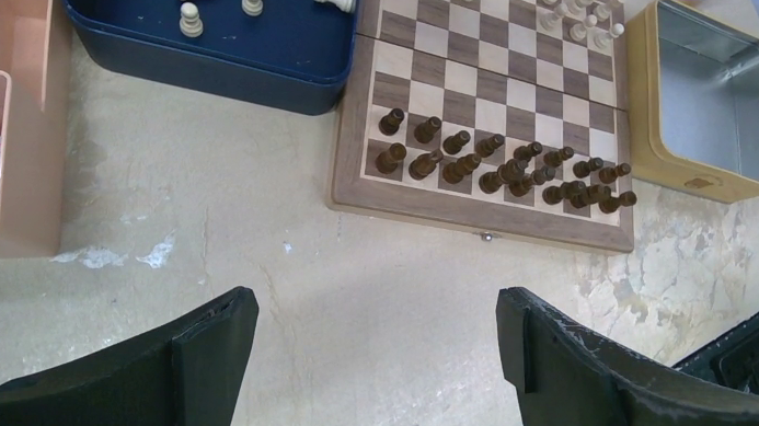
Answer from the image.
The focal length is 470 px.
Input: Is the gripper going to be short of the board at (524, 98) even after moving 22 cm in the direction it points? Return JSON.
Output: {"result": true}
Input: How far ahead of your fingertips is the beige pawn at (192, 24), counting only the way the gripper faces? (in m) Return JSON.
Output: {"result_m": 0.263}
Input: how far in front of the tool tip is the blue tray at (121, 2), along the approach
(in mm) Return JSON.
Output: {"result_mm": 271}
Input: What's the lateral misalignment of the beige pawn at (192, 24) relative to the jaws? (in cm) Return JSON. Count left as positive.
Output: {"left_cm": 15.3}
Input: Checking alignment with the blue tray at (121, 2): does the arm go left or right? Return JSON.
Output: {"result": "left"}
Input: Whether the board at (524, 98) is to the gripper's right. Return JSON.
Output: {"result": true}
